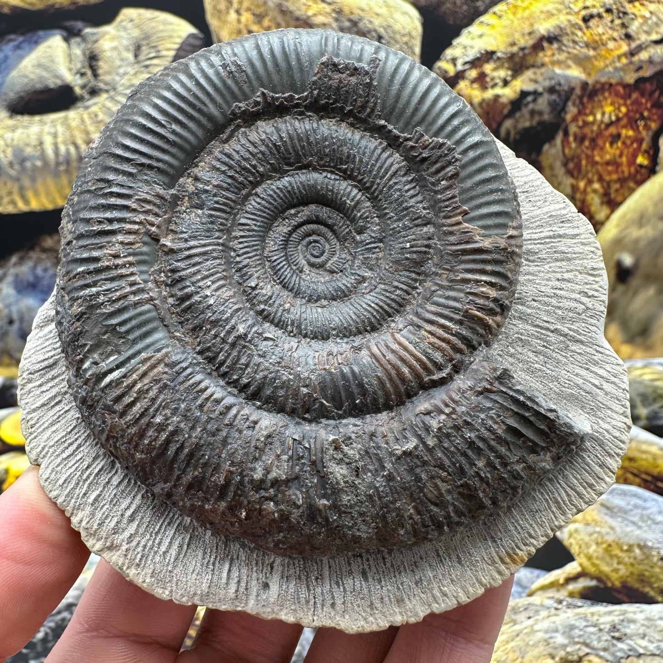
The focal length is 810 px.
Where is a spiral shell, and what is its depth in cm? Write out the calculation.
Location: (313, 341)
Endpoints: (169, 67), (448, 605)
Span in the image = √((448 − 169)² + (605 − 67)²) = 606 px
Physical span ≈ 9.6 cm
Depth = focal length × physical span / span in the image = 810 × 9.6 / 606 = 12.8 cm
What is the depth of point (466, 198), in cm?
13.0
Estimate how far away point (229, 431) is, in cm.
12.4
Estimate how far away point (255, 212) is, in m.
0.128
